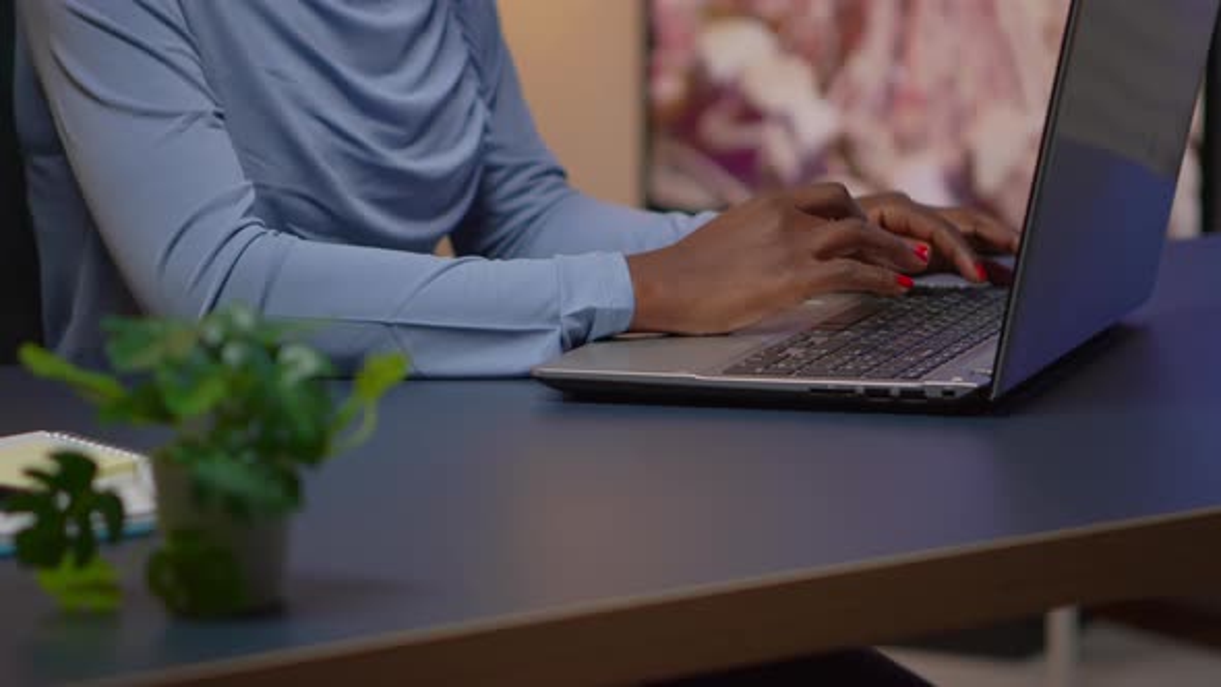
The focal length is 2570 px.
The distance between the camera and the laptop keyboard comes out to 1.78 m.
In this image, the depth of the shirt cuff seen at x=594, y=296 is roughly 1.82 m.
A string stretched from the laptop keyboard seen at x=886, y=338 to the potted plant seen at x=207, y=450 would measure 0.68 m.
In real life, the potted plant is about 0.20 m long.
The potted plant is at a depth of 1.22 m.
